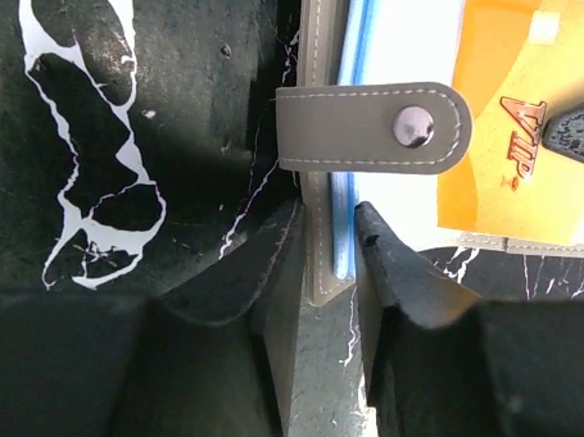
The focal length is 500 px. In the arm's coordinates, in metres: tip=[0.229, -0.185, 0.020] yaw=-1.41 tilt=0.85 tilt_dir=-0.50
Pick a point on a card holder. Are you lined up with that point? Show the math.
Card holder: pixel (334, 127)
Where the gripper would land, going straight down: (327, 213)
Error right in the image ≈ -0.009 m
Error up in the image ≈ 0.029 m
Image right, in the arm's axes = (cos(yaw), sin(yaw)) = (cos(-1.41), sin(-1.41)) = (0.160, -0.987)
Image up, in the arm's axes = (-sin(yaw), cos(yaw)) = (0.987, 0.160)
Move = error right · image right + error up · image up = -0.009 · (0.160, -0.987) + 0.029 · (0.987, 0.160) = (0.027, 0.014) m
Target = tip + move = (0.229, -0.185) + (0.027, 0.014) = (0.256, -0.171) m
Length of the move = √(0.027² + 0.014²) = 0.030 m
Lined up (within 0.02 m)? 0.030 ≥ 0.02, so no
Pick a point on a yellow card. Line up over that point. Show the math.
Yellow card: pixel (539, 54)
Where the gripper would land, going straight down: (327, 213)
Error right in the image ≈ 0.071 m
Error up in the image ≈ 0.046 m
Image right, in the arm's axes = (cos(yaw), sin(yaw)) = (cos(-1.41), sin(-1.41)) = (0.160, -0.987)
Image up, in the arm's axes = (-sin(yaw), cos(yaw)) = (0.987, 0.160)
Move = error right · image right + error up · image up = 0.071 · (0.160, -0.987) + 0.046 · (0.987, 0.160) = (0.057, -0.063) m
Target = tip + move = (0.229, -0.185) + (0.057, -0.063) = (0.286, -0.248) m
Length of the move = √(0.057² + (-0.063)²) = 0.085 m
Lined up before moving (within 0.02 m)? 0.085 ≥ 0.02, so no
